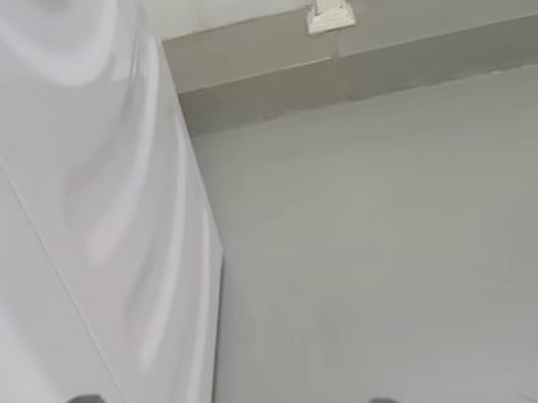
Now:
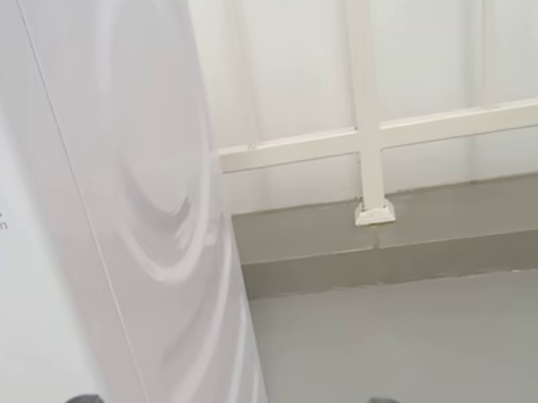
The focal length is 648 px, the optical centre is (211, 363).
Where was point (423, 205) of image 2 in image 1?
[386, 3]
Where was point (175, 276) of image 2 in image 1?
[69, 71]
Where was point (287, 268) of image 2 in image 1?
[233, 93]
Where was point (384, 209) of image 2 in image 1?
[340, 10]
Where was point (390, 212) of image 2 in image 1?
[348, 13]
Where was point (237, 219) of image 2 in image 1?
[168, 41]
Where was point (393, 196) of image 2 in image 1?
out of view
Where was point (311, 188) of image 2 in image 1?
out of view
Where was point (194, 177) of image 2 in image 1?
out of view
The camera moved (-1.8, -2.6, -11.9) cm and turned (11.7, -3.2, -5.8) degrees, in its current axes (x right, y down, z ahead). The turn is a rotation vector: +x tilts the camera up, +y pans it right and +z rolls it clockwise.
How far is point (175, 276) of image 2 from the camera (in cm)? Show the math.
Match in image 1: (69, 71)
Lens distortion: small
Corrected for the turn = (69, 71) rotated by (-11.7, 3.2, 5.8) degrees = (136, 211)
Shift in y = 211 − 276 = -65 px
Pixels from centre = 211 − 363 = -152 px
Depth = (focal length × move down − pixels from centre × move ahead) / shift = (648 × (-2.6) − (-152) × (-11.9)) / (-65) = (-1684.8 − 1808.8) / (-65) = -3493.6 / (-65) = 53.7 cm
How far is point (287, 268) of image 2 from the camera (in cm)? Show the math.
Match in image 1: (233, 93)
Lens distortion: small
Corrected for the turn = (233, 93) rotated by (-11.7, 3.2, 5.8) degrees = (286, 242)
Shift in y = 242 − 268 = -26 px
Pixels from centre = 242 − 363 = -121 px
Depth = (focal length × move down − pixels from centre × move ahead) / shift = (648 × (-2.6) − (-121) × (-11.9)) / (-26) = (-1684.8 − 1439.9) / (-26) = -3124.7 / (-26) = 120.2 cm
